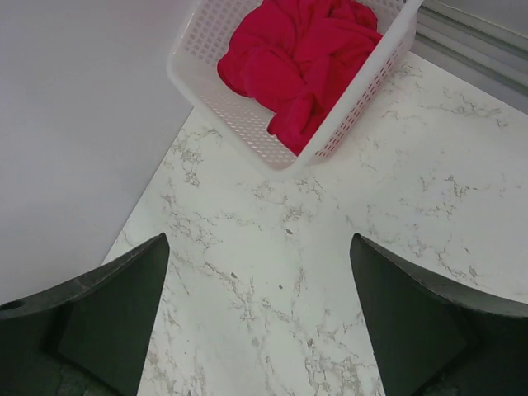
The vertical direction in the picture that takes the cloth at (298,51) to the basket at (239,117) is down.
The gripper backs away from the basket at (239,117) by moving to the right.
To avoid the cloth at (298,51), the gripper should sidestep left.
